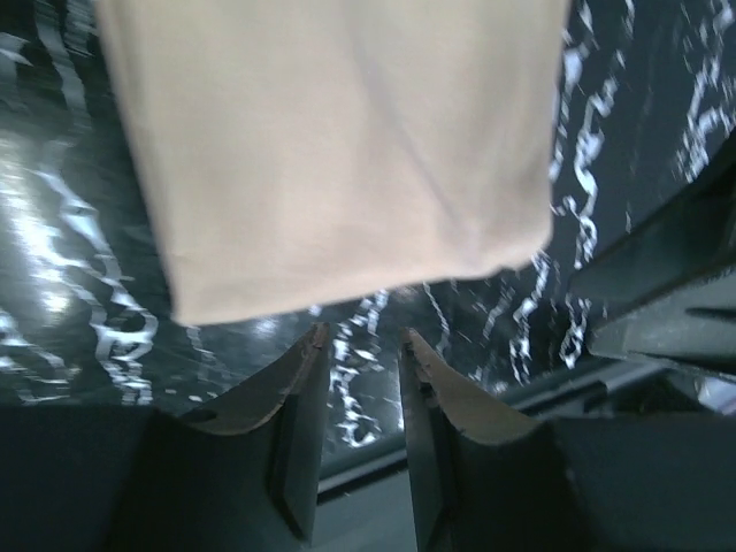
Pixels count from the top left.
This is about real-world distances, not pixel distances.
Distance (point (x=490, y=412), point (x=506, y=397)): 340 millimeters
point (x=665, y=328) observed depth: 168 millimeters
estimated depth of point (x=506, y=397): 393 millimeters
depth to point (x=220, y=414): 74 millimeters
